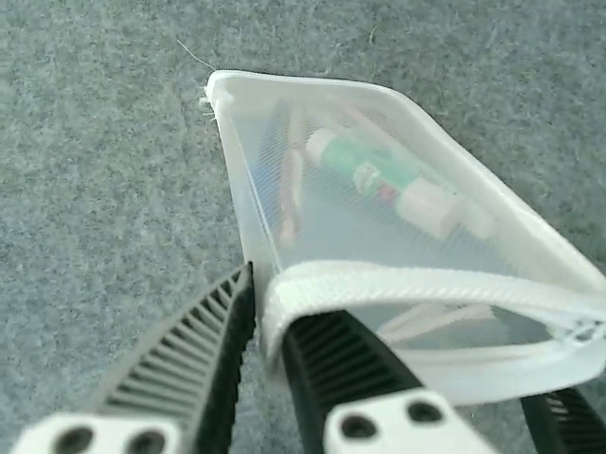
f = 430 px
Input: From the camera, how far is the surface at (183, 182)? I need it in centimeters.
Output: It's about 26.4 cm away.
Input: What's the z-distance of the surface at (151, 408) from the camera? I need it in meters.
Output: It's about 0.082 m away.
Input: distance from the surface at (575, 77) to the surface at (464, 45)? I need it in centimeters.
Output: Just about 7.5 cm.
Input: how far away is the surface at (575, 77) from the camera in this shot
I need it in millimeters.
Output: The depth is 277 mm.
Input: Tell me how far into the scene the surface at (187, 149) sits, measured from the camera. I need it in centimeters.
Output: Around 26.5 cm.
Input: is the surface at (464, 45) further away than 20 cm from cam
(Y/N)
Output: Y
